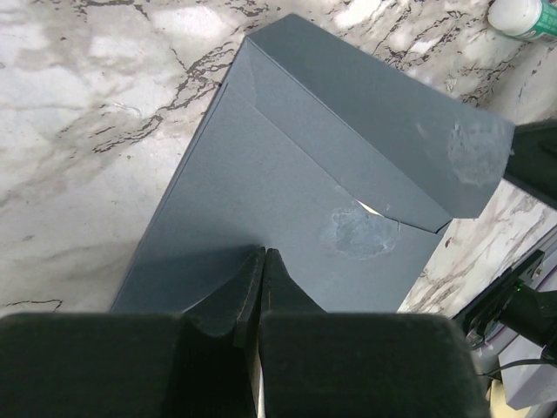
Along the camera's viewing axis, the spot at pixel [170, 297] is 134 mm out.
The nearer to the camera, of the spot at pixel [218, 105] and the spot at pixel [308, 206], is the spot at pixel [218, 105].
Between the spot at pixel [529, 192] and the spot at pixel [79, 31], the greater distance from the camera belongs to the spot at pixel [529, 192].
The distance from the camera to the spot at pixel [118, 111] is 96 mm.
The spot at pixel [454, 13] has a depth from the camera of 164 mm.
